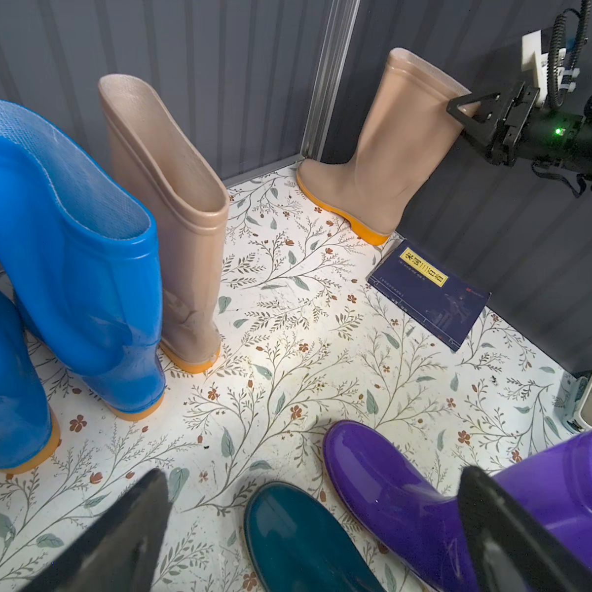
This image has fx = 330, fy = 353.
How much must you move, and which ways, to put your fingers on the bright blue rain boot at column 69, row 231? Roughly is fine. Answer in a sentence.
In the tool frame, the bright blue rain boot at column 69, row 231 is offset from the fingertips by 13 cm left, 4 cm up and 11 cm forward.
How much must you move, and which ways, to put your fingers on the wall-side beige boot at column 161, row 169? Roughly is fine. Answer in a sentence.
In the tool frame, the wall-side beige boot at column 161, row 169 is offset from the fingertips by 10 cm left, 6 cm up and 18 cm forward.
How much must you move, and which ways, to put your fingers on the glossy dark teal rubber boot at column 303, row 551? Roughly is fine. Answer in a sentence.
In the tool frame, the glossy dark teal rubber boot at column 303, row 551 is offset from the fingertips by 1 cm left, 23 cm down and 10 cm forward.
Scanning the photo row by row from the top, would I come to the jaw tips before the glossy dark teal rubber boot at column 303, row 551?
Yes.
